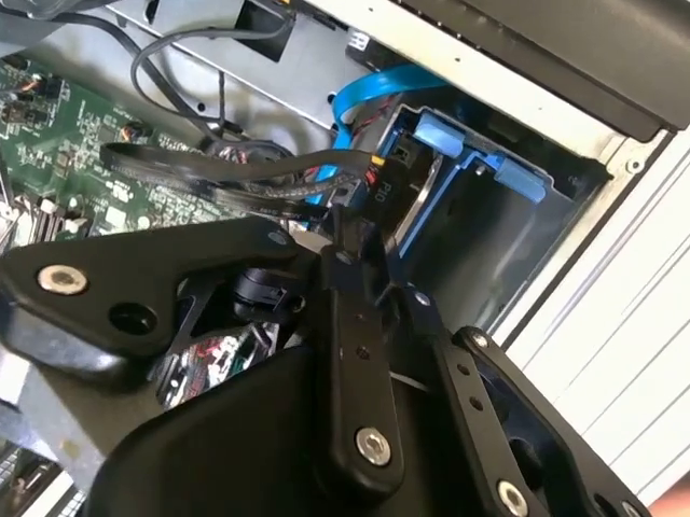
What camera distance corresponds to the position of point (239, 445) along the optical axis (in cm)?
6.4

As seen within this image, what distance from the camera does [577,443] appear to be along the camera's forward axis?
0.292 feet

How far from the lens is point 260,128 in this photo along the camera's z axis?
0.935 feet

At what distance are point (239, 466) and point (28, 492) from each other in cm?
38.9

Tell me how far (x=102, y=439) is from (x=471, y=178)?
0.257 m

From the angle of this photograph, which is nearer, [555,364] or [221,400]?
[221,400]

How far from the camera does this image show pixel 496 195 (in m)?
0.221

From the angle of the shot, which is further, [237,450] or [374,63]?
[374,63]

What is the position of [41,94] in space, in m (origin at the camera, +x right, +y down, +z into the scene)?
(-0.206, -0.111, 0.288)

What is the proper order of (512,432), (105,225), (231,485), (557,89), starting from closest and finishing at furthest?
1. (231,485)
2. (512,432)
3. (557,89)
4. (105,225)

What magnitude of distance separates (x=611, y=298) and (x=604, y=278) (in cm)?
1.8

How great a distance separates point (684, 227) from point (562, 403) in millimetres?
162

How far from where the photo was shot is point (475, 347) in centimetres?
11.2

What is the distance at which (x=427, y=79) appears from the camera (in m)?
0.132

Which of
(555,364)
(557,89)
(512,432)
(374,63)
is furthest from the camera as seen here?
(555,364)

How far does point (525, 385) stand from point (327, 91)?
14.8 centimetres

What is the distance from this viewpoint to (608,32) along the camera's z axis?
0.376 ft

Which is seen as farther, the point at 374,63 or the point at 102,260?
the point at 374,63

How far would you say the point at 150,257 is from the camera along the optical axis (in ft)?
0.275

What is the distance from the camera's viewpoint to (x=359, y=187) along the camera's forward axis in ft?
0.499

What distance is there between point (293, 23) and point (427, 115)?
0.085 meters

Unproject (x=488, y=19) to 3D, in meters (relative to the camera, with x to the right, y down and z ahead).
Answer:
(0.040, -0.065, 0.116)

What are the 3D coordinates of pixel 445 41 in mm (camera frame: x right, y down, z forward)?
(29, -61, 119)
